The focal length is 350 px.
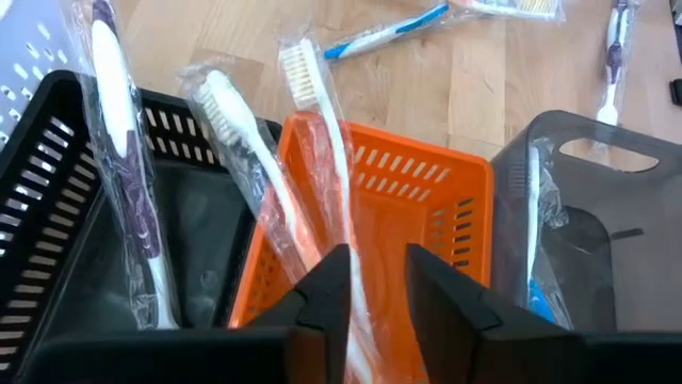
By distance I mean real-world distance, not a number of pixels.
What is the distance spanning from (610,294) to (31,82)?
1.156ft

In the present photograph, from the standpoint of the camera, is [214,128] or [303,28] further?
[303,28]

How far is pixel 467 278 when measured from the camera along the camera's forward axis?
8.0cm

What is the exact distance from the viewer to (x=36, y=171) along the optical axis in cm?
15.7

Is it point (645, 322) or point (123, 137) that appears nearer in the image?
point (123, 137)

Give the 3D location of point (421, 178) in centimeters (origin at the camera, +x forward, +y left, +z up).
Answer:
(20.1, -4.5, 1.0)

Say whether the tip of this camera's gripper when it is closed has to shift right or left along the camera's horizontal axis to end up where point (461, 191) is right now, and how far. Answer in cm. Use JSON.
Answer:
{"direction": "right", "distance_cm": 5.7}

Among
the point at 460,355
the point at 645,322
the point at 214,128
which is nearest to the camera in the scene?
the point at 460,355

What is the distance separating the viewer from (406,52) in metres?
0.268

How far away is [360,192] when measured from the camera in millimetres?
222

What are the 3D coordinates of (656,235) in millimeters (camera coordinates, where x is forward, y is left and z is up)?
(220, -202, -26)

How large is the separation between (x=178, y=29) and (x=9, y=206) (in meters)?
0.152

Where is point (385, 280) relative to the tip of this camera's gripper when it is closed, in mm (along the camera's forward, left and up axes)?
(100, -15, -32)

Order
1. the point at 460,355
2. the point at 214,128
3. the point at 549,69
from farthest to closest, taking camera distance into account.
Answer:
the point at 549,69, the point at 214,128, the point at 460,355

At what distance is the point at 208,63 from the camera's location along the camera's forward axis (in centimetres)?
23.4

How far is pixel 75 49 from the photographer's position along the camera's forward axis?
144 millimetres

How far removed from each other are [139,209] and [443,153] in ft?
0.495

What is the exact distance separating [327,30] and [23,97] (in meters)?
0.188

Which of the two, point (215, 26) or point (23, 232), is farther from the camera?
point (215, 26)

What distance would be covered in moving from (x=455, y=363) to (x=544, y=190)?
155mm

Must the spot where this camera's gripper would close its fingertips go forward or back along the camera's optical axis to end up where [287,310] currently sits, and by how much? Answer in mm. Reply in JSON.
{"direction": "back", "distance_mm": 45}

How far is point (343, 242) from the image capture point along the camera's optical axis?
0.535ft

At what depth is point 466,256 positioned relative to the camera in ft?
0.583

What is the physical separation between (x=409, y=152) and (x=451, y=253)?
61 millimetres

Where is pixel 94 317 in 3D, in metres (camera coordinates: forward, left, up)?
(0.177, 0.129, -0.063)

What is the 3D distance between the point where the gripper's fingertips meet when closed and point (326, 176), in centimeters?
6.4

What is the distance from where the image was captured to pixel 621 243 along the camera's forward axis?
9.46 inches
